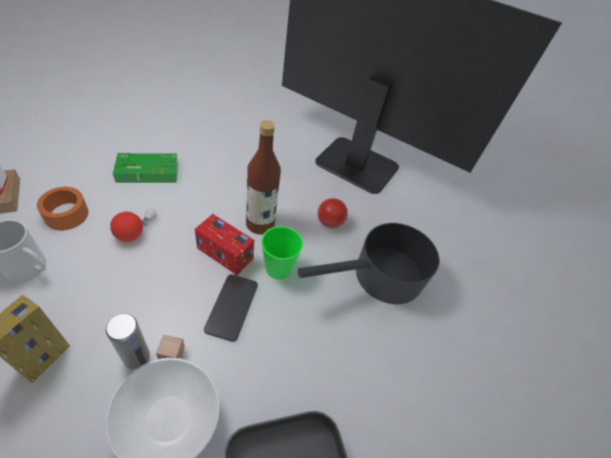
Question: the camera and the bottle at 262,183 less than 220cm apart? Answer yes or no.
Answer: Yes

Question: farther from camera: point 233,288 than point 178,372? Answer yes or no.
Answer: Yes

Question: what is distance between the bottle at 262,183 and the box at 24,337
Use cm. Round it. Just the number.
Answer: 53

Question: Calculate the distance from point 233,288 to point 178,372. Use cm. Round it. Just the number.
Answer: 22

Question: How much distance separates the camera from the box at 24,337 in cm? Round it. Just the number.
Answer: 63

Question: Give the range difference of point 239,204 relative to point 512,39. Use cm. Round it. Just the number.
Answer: 24

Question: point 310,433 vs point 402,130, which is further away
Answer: point 402,130

